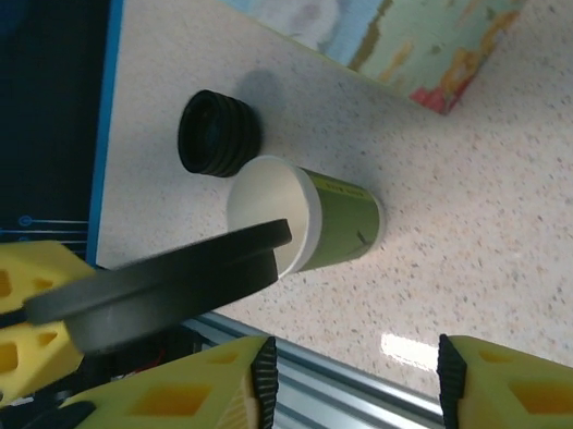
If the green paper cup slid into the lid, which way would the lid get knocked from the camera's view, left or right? left
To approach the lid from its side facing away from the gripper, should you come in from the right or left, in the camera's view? left
